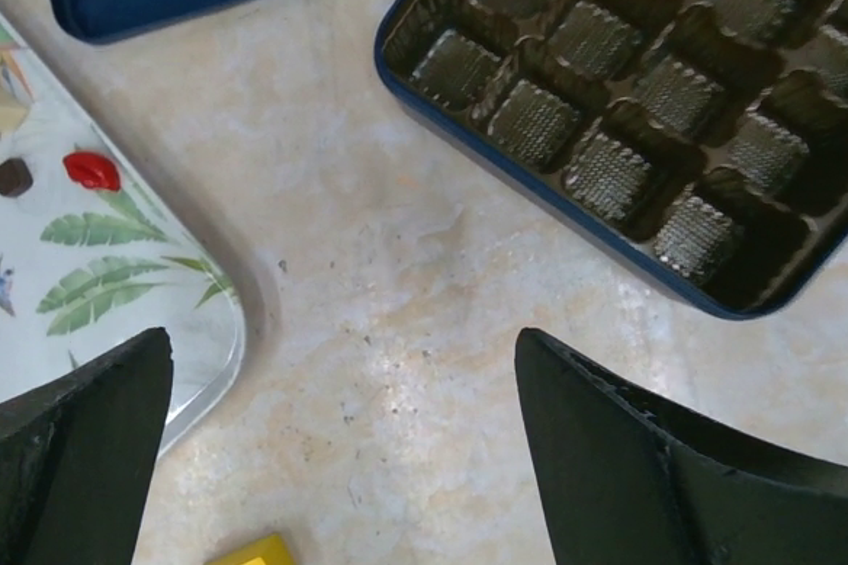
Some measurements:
Prompt: Which way must you shift to be aligned with the glossy tray at (691, 58): left or right?
Response: Right

Prompt: Do you know how far the fingertips are from the white leaf-printed tray at (105, 273) in cm?
Response: 22.6 cm

Prompt: Forward gap along the gripper's axis between gripper tips and the glossy tray at (691, 58) in cm?
Response: 15.4 cm

